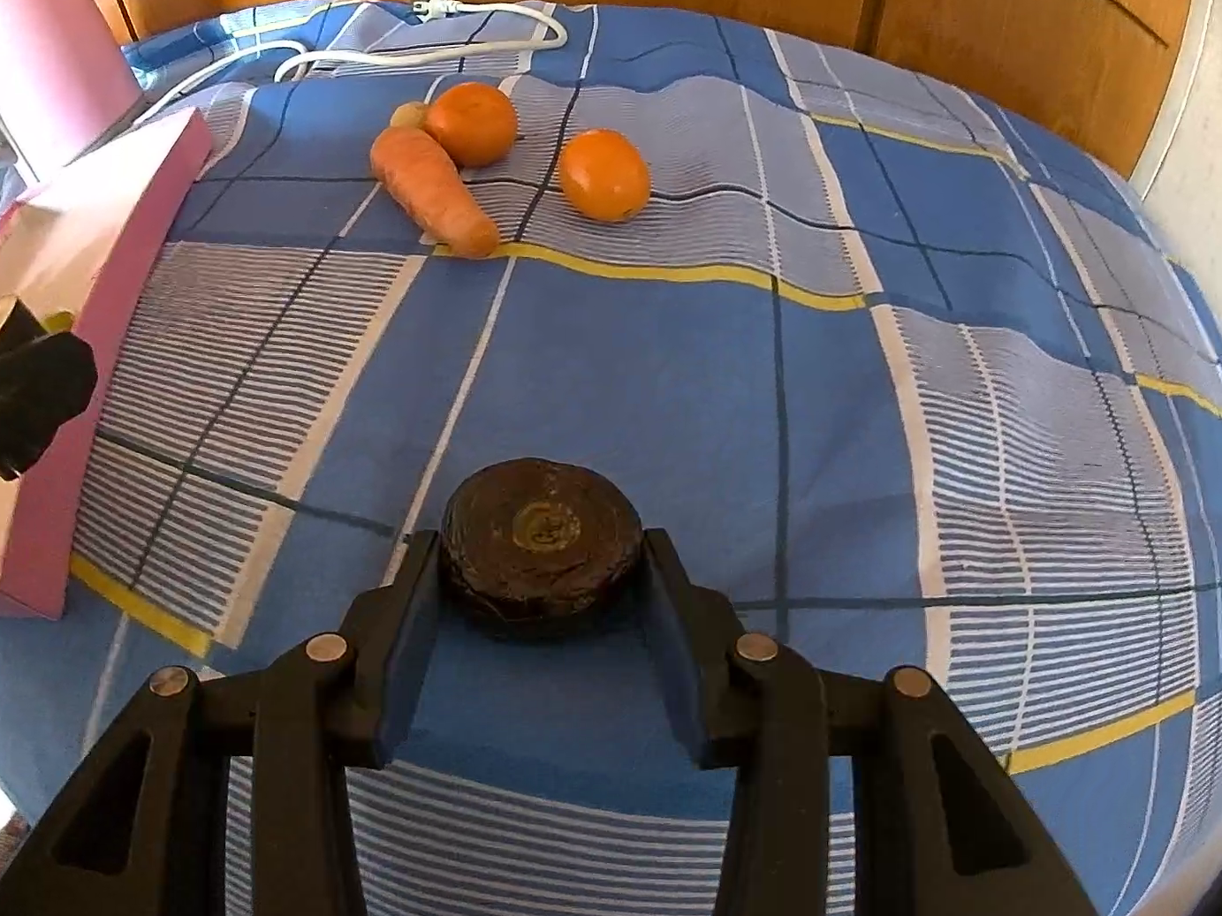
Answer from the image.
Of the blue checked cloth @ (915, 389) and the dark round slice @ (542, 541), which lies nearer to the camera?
the dark round slice
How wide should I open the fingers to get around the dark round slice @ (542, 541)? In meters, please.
0.040 m
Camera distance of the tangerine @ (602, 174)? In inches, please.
7.2 in
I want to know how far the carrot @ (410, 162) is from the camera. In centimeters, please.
19.9 cm
